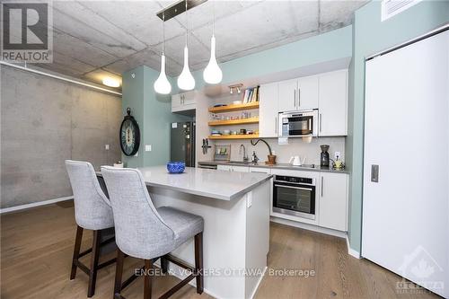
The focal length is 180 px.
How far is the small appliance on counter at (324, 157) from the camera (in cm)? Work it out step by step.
Opposite edges: (324, 144), (324, 167)
Actual size ≈ 36.8 cm
Size in the image = 167 − 144 = 23 px
Distance = focal length × actual size / size in the image = 180 × 36.8 / 23 = 288.0 cm
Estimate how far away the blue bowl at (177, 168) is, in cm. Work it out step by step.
Opposite edges: (166, 167), (185, 167)
Actual size ≈ 19.7 cm
Size in the image = 185 − 166 = 19 px
Distance = focal length × actual size / size in the image = 180 × 19.7 / 19 = 186.6 cm
